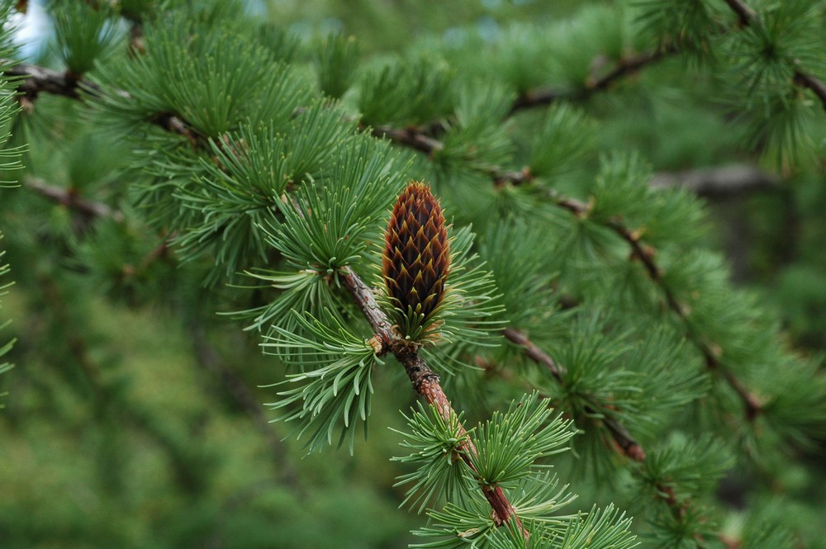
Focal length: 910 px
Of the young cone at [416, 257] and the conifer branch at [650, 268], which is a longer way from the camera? the conifer branch
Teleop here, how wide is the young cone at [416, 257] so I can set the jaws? 0.013 m
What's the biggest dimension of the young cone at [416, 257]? 0.031 m
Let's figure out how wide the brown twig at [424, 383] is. 0.005 m
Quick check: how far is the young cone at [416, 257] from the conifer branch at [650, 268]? 0.124 m
